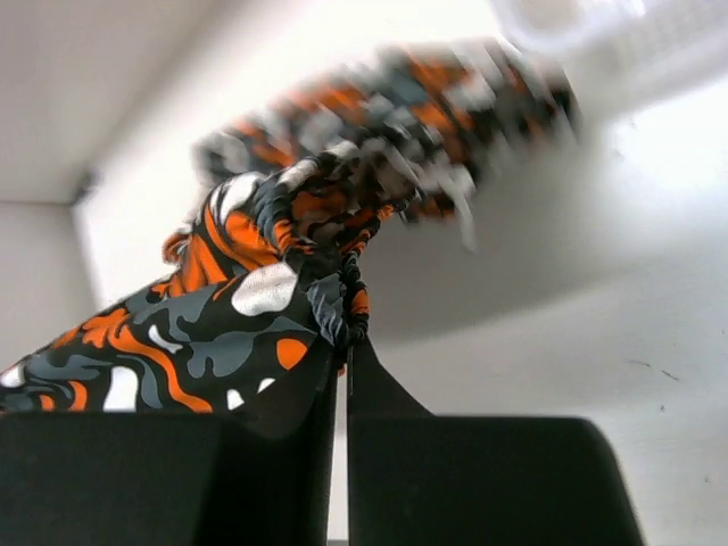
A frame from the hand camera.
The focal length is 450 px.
the spot at <362, 38> distance to camera (cm): 51.9
distance from camera to the spot at <330, 65> (cm): 55.0
the spot at <457, 412> camera depth (cm): 46.3
